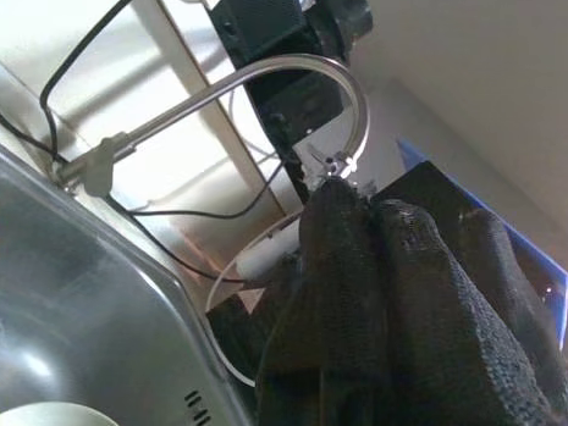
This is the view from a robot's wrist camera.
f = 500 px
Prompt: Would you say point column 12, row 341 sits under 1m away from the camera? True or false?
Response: true

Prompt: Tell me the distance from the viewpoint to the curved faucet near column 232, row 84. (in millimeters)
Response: 550

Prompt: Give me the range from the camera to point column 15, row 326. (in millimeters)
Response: 570

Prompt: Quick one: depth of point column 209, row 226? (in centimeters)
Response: 85.0

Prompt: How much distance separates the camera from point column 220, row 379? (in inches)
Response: 26.3

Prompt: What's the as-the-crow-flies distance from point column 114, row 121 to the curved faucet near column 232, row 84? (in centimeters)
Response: 15.4

